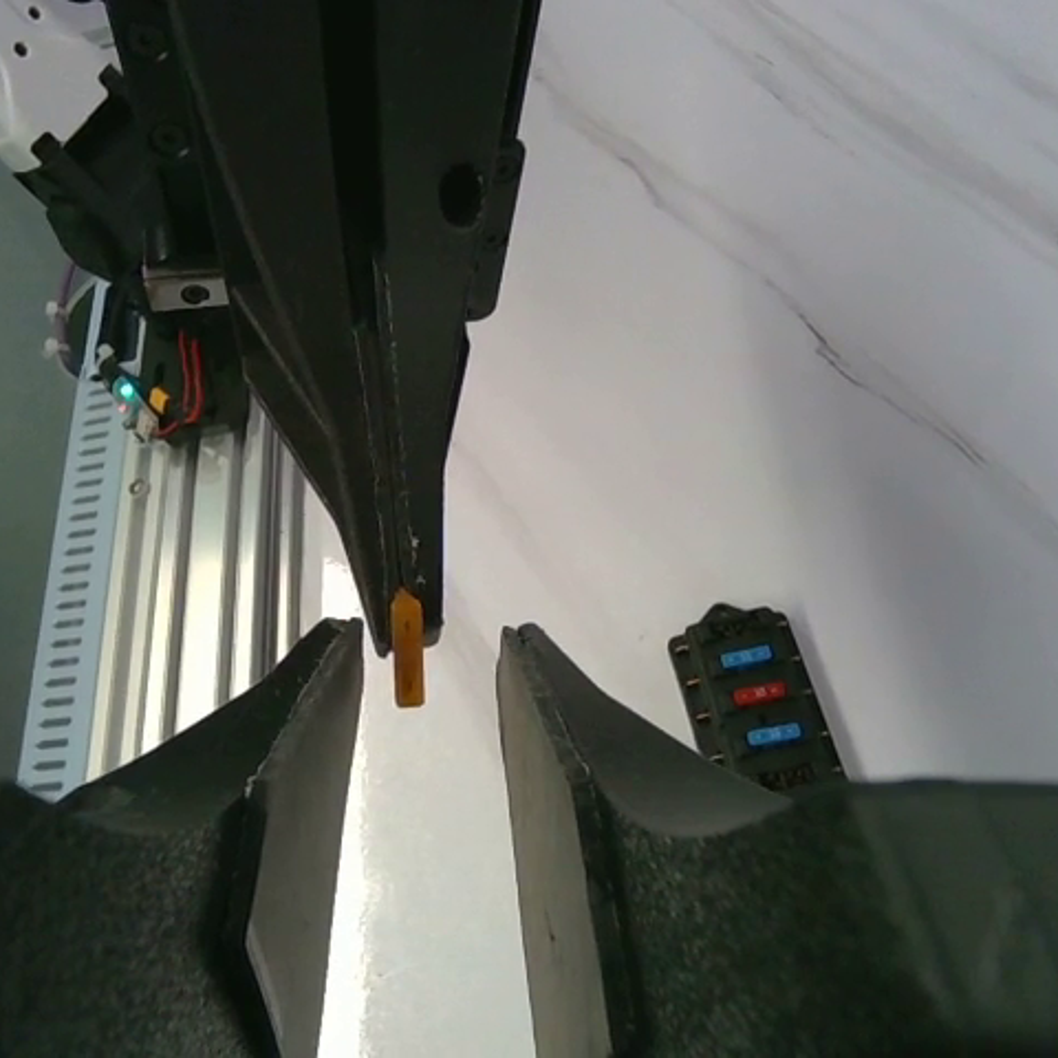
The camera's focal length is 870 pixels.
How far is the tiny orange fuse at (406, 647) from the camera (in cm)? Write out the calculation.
True span ≈ 2.1 cm
Edge pixels: (405, 589), (409, 706)
Span in pixels = √((409 - 405)² + (706 - 589)²) = 117 px
Depth = focal length · true span / span in pixels = 870 · 2.1 / 117 = 15.6 cm
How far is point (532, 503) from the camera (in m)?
0.437
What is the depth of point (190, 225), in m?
0.184
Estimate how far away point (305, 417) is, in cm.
17.9
